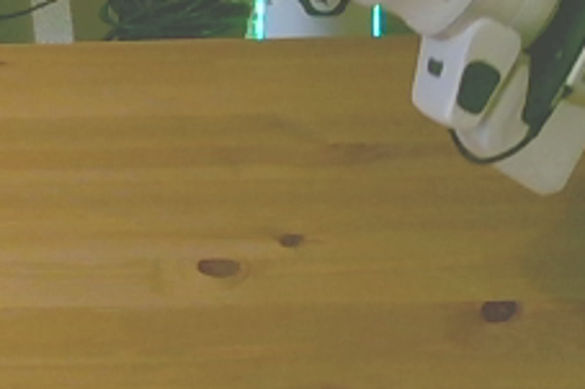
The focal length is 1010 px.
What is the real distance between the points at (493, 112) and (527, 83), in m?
0.03
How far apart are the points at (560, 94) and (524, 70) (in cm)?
3.6
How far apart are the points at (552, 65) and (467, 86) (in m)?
0.06
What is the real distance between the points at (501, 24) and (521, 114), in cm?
7.0
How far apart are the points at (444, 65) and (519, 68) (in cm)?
4.3
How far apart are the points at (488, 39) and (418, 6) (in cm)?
4.4
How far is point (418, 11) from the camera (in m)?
0.59
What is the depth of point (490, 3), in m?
0.58
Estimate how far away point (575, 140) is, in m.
0.63
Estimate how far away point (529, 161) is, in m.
0.62
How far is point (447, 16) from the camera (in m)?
0.59
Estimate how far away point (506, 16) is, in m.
0.58
